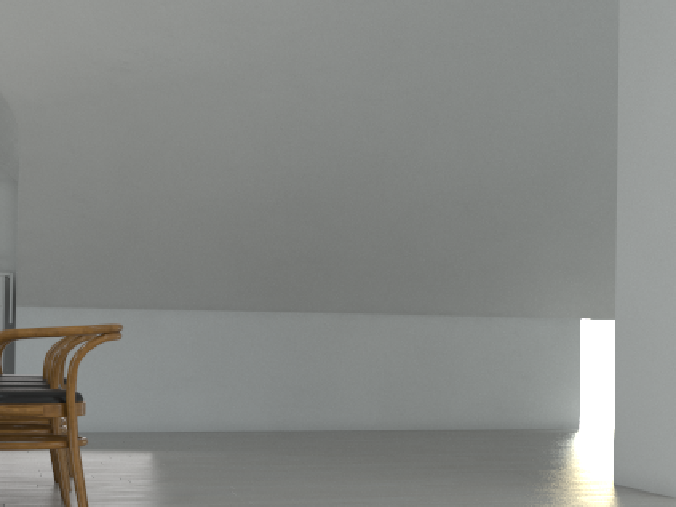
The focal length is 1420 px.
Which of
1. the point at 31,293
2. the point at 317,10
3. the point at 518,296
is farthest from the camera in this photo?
the point at 518,296

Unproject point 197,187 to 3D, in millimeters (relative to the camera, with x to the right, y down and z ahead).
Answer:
(-931, -434, 9790)

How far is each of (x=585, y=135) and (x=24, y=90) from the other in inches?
145

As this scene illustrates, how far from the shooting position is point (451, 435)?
10.4 m

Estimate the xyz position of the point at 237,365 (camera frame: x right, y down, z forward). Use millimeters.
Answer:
(-751, 849, 10863)

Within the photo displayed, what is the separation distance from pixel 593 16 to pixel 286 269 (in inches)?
119

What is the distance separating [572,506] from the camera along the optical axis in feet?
19.1

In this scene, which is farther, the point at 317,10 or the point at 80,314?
the point at 80,314

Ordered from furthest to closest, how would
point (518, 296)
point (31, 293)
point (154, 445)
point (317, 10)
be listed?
1. point (518, 296)
2. point (31, 293)
3. point (154, 445)
4. point (317, 10)

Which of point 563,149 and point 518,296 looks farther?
point 518,296

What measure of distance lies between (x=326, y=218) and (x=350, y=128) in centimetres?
90

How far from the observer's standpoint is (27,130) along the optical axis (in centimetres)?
922

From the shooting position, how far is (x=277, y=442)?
31.7 ft

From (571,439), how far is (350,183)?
2.44m

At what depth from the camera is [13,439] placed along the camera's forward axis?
5.38m

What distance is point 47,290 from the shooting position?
10446 millimetres

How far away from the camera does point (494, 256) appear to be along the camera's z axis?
35.2 ft

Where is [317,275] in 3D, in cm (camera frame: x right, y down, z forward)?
(-15, 17, 1067)

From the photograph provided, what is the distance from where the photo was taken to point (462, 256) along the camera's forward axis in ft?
35.1

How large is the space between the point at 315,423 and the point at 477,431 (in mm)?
1263

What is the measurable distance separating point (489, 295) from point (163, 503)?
18.2 ft

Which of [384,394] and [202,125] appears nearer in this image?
[202,125]

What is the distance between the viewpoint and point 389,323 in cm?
1114
